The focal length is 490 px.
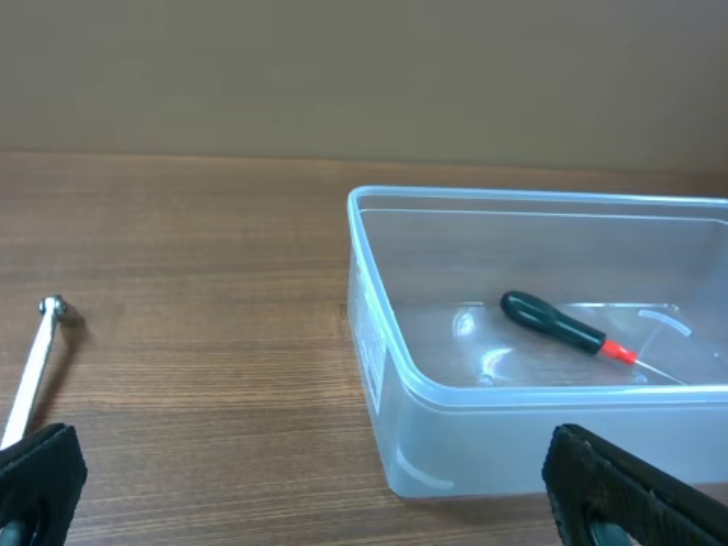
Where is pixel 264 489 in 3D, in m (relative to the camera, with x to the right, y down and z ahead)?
(-0.052, 0.113, 0.254)

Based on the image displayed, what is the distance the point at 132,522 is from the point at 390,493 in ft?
0.429

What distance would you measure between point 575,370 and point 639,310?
0.363 feet

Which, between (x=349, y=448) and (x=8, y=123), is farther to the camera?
(x=8, y=123)

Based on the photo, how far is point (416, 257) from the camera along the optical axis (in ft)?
1.204

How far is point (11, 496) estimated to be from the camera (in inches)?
2.75

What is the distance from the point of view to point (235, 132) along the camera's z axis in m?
0.572

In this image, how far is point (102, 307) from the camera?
0.345 m

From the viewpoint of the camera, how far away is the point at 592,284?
412 mm

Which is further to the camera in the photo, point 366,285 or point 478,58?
point 478,58

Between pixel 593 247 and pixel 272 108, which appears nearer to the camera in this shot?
pixel 593 247

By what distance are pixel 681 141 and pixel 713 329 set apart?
38.8cm

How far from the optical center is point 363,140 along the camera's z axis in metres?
0.608

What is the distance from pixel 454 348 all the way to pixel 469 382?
3.3 cm

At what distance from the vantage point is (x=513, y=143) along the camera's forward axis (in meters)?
0.649

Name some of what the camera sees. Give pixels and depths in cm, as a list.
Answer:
- container (440, 440): 22.1 cm
- screwdriver (560, 322): 37.7 cm

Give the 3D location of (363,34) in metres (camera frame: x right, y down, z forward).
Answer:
(-0.002, -0.260, 0.536)

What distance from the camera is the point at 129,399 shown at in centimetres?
28.4
